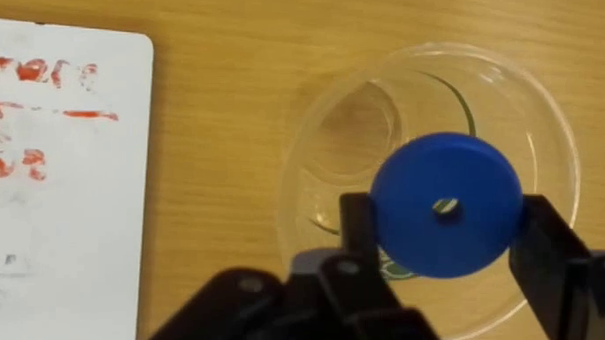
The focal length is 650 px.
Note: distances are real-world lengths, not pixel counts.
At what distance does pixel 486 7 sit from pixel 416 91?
4.9 centimetres

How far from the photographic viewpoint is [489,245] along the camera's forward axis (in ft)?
0.516

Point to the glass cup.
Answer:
(514, 108)

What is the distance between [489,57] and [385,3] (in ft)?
0.179

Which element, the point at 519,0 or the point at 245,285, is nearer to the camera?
the point at 245,285

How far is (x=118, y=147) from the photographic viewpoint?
27.3cm

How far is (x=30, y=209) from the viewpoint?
0.274 metres

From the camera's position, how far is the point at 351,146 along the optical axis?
0.950 ft

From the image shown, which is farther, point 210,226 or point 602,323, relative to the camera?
point 210,226

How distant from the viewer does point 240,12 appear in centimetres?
26.9

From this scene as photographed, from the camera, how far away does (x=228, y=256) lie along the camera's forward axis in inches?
11.64

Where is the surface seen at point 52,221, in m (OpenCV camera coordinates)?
(-0.104, 0.021, 0.277)

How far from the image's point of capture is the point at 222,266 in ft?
0.972

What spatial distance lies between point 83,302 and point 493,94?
205mm

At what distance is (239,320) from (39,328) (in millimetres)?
210

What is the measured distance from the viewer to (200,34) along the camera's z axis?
0.882 feet

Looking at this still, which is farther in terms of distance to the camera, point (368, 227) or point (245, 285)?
point (368, 227)

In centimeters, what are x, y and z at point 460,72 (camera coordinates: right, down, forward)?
(7.1, -4.4, 28.8)
